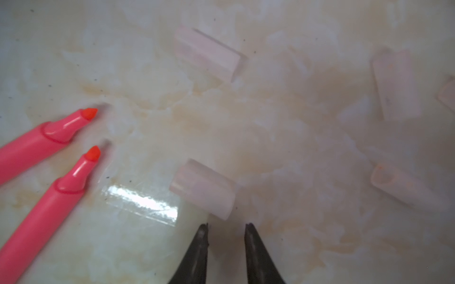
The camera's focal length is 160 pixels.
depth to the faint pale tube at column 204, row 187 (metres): 0.100
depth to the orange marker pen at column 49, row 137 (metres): 0.085
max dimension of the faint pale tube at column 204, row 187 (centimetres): 4.0
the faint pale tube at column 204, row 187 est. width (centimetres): 2.3
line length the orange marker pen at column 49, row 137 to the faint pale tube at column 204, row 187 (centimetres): 8.7
